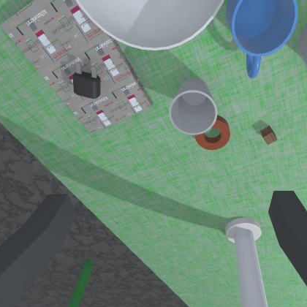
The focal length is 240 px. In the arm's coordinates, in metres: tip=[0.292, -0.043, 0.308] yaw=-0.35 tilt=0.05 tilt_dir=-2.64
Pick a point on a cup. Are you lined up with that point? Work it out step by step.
Cup: pixel (193, 107)
Spot straight below the gripper: (191, 40)
Error right in the picture ≈ 0.002 m
Error up in the picture ≈ -0.099 m
Picture right, in the arm's axes = (cos(yaw), sin(yaw)) = (cos(-0.35), sin(-0.35)) = (0.939, -0.343)
Picture up, in the arm's axes = (-sin(yaw), cos(yaw)) = (0.343, 0.939)
Move = error right × picture right + error up × picture up = 0.002 × (0.939, -0.343) + (-0.099) × (0.343, 0.939) = (-0.032, -0.094) m
Target = tip + move = (0.292, -0.043) + (-0.032, -0.094) = (0.260, -0.137) m
Length of the move = √((-0.032)² + (-0.094)²) = 0.099 m
Lined up (within 0.02 m)? 0.099 ≥ 0.02, so no
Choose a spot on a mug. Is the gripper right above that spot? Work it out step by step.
Mug: pixel (260, 27)
Spot straight below the gripper: (191, 40)
Error right in the picture ≈ 0.096 m
Error up in the picture ≈ 0.016 m
Picture right, in the arm's axes = (cos(yaw), sin(yaw)) = (cos(-0.35), sin(-0.35)) = (0.939, -0.343)
Picture up, in the arm's axes = (-sin(yaw), cos(yaw)) = (0.343, 0.939)
Move = error right × picture right + error up × picture up = 0.096 × (0.939, -0.343) + 0.016 × (0.343, 0.939) = (0.096, -0.018) m
Target = tip + move = (0.292, -0.043) + (0.096, -0.018) = (0.388, -0.061) m
Length of the move = √(0.096² + (-0.018)²) = 0.098 m
Lined up (within 0.02 m)? 0.098 ≥ 0.02, so no
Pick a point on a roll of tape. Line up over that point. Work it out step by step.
Roll of tape: pixel (217, 139)
Spot straight below the gripper: (191, 40)
Error right in the picture ≈ 0.045 m
Error up in the picture ≈ -0.161 m
Picture right, in the arm's axes = (cos(yaw), sin(yaw)) = (cos(-0.35), sin(-0.35)) = (0.939, -0.343)
Picture up, in the arm's axes = (-sin(yaw), cos(yaw)) = (0.343, 0.939)
Move = error right × picture right + error up × picture up = 0.045 × (0.939, -0.343) + (-0.161) × (0.343, 0.939) = (-0.013, -0.167) m
Target = tip + move = (0.292, -0.043) + (-0.013, -0.167) = (0.279, -0.210) m
Length of the move = √((-0.013)² + (-0.167)²) = 0.168 m
Lined up already (within 0.02 m)? 0.168 ≥ 0.02, so no
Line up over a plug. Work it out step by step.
Plug: pixel (86, 82)
Spot straight below the gripper: (191, 40)
Error right in the picture ≈ -0.154 m
Error up in the picture ≈ -0.045 m
Picture right, in the arm's axes = (cos(yaw), sin(yaw)) = (cos(-0.35), sin(-0.35)) = (0.939, -0.343)
Picture up, in the arm's axes = (-sin(yaw), cos(yaw)) = (0.343, 0.939)
Move = error right × picture right + error up × picture up = -0.154 × (0.939, -0.343) + (-0.045) × (0.343, 0.939) = (-0.160, 0.011) m
Target = tip + move = (0.292, -0.043) + (-0.160, 0.011) = (0.132, -0.032) m
Length of the move = √((-0.160)² + 0.011²) = 0.160 m
Lined up already (within 0.02 m)? 0.160 ≥ 0.02, so no
